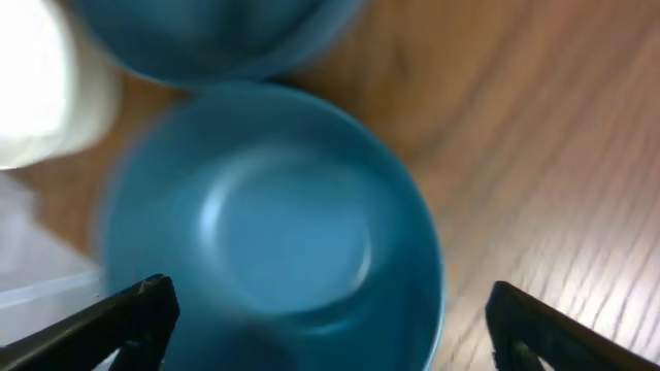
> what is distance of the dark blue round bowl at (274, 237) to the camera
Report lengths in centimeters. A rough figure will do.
21 cm.
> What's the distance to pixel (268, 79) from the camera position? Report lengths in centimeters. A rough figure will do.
20 cm.
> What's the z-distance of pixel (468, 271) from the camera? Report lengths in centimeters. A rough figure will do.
18 cm.
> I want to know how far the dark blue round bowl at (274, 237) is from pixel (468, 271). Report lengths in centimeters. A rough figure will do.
11 cm.
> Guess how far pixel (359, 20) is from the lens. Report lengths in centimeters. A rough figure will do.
19 cm.
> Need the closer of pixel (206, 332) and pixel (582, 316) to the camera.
Pixel (582, 316).
